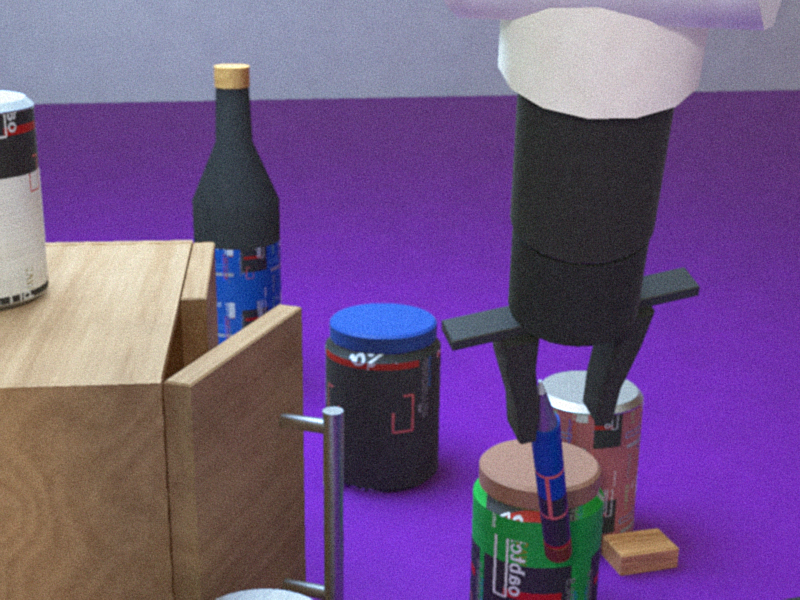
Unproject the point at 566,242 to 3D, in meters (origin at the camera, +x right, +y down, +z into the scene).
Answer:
(0.064, -0.022, 0.438)

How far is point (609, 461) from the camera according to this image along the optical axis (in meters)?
0.771

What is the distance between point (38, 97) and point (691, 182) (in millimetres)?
1684

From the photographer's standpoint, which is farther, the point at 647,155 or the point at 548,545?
the point at 548,545

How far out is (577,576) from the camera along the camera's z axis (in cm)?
67.5

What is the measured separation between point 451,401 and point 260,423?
477 mm

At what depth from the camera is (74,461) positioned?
522 millimetres

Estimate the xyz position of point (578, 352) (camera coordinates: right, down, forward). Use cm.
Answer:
(18.5, 5.4, 118.2)

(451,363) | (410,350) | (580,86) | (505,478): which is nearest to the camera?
(580,86)

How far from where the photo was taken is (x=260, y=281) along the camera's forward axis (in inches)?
39.16

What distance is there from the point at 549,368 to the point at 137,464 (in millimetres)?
667

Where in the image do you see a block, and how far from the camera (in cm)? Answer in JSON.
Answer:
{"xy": [639, 552], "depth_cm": 76.4}

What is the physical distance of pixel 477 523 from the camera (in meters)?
0.688

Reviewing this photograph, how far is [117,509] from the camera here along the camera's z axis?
532 millimetres

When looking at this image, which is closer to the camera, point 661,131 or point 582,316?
point 661,131

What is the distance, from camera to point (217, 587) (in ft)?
1.853

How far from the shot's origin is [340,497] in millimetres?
616

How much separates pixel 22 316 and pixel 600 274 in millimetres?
320

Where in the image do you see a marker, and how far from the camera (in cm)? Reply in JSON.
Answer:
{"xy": [551, 481], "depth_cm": 56.0}
